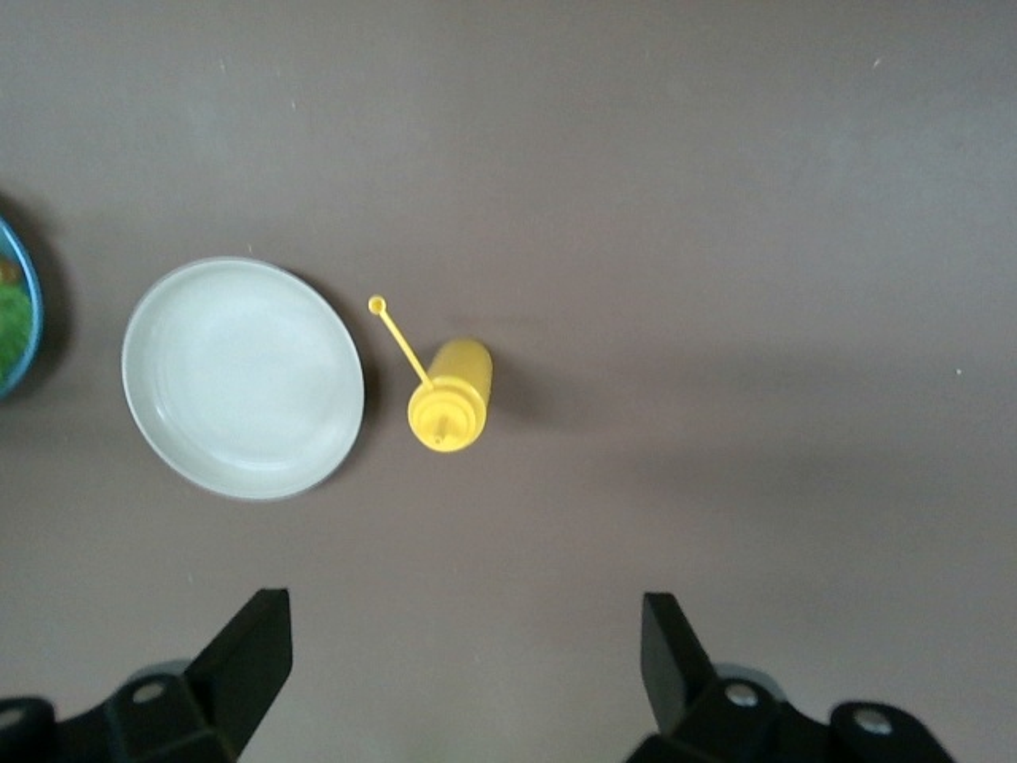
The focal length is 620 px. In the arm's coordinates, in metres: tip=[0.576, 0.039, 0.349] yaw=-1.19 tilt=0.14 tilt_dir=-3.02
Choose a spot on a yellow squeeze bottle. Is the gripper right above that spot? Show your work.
Yellow squeeze bottle: pixel (447, 412)
Going straight down, the gripper lands at: (510, 349)
Gap right in the image ≈ -0.032 m
Gap up in the image ≈ -0.009 m
Image right, in the arm's axes = (cos(yaw), sin(yaw)) = (cos(-1.19), sin(-1.19)) = (0.372, -0.928)
Image up, in the arm's axes = (-sin(yaw), cos(yaw)) = (0.928, 0.372)
Move = gap right * image right + gap up * image up = -0.032 * (0.372, -0.928) + (-0.009) * (0.928, 0.372) = (-0.020, 0.026) m
Target = tip + move = (0.576, 0.039) + (-0.020, 0.026) = (0.556, 0.065) m
Distance to move = sqrt((-0.020)^2 + 0.026^2) = 0.033 m
Lined up (within 0.02 m)? 0.033 >= 0.02, so no
